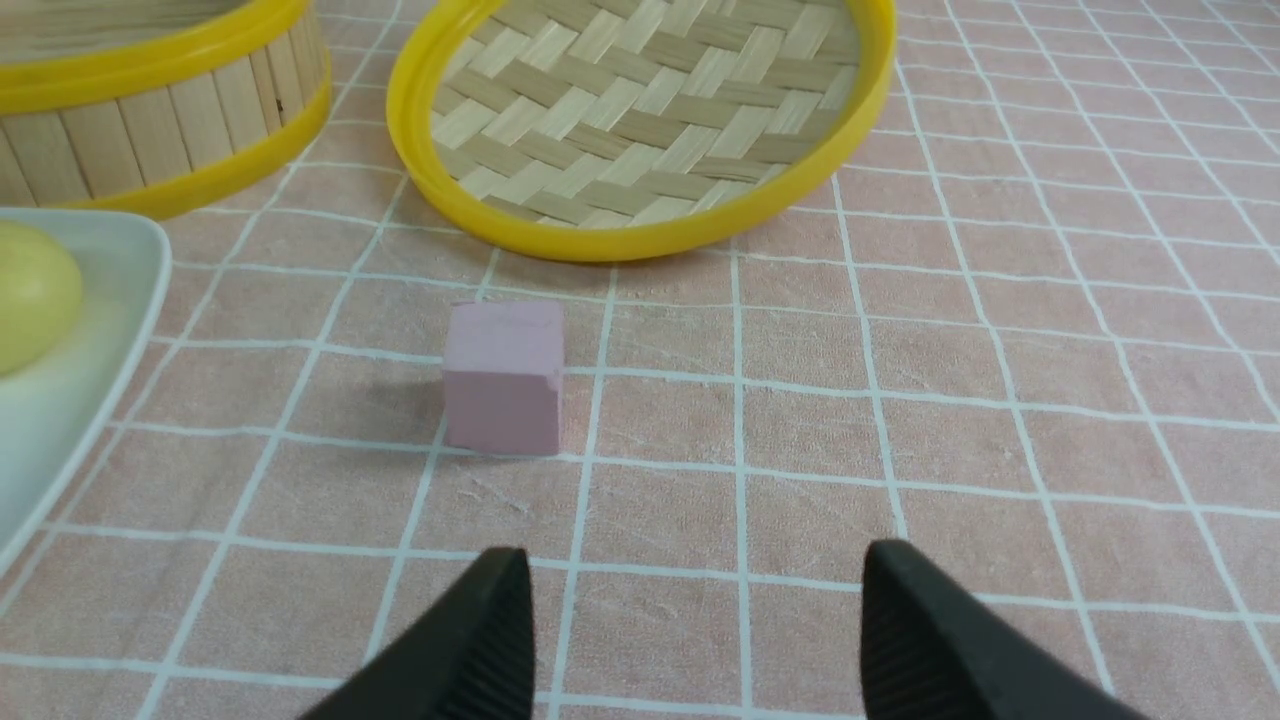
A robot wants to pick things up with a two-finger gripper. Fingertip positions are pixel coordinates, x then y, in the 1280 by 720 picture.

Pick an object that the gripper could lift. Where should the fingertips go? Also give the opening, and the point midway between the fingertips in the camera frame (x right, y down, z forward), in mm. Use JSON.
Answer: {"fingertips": [[422, 394], [597, 398]], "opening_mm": 56, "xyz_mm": [-48, 6, 292]}

